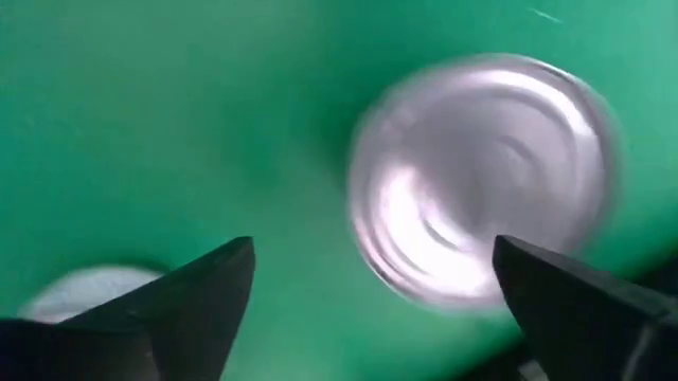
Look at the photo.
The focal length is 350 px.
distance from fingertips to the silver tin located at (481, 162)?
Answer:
2.5 in
